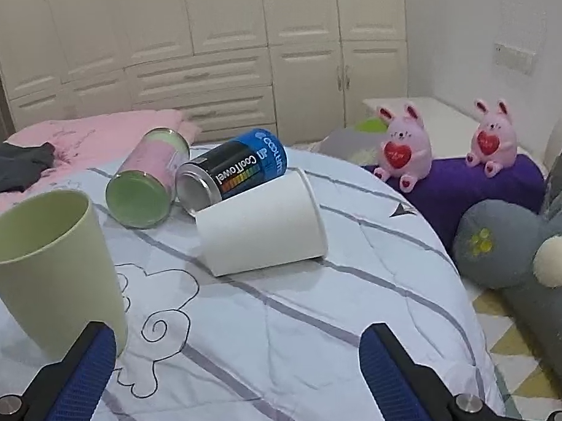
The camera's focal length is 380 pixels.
1. how wide the white paper cup @ (268,226) is, in centimetres?
5.8
2. Whats the length of the white paper cup @ (268,226)
Give it in centimetres.
8.6
3. Between the dark can @ (254,156) and the cloth @ (12,167), which is further from where the shot was taken?
cloth
